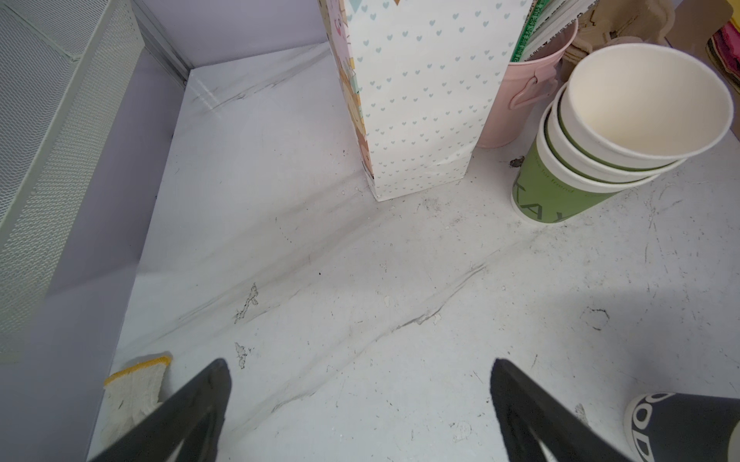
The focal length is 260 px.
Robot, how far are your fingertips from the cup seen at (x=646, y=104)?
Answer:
267mm
